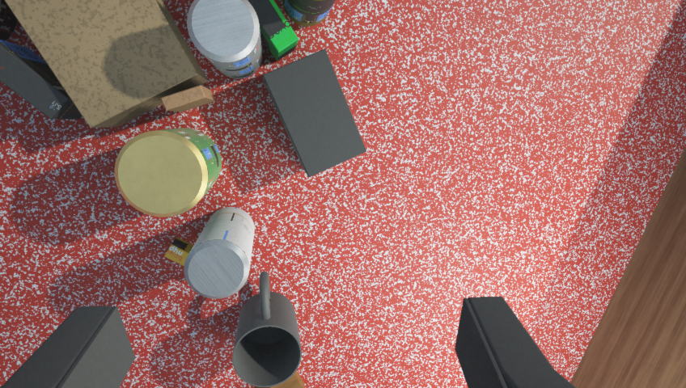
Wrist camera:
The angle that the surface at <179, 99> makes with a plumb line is 90°.
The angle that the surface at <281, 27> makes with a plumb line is 90°.
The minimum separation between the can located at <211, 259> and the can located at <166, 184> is 2.6 cm.
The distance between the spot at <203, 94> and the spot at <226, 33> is 8.1 cm.
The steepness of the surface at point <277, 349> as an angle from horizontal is 88°.
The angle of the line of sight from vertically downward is 15°.
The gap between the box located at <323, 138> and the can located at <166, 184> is 7.6 cm.
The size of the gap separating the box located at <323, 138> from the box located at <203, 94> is 5.6 cm.
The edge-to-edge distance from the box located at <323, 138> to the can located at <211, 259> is 8.2 cm.
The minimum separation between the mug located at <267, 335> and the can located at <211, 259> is 2.6 cm.
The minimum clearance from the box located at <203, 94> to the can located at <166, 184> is 1.7 cm.
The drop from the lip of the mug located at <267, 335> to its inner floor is 7.7 cm.
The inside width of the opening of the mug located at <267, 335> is 6.7 cm.
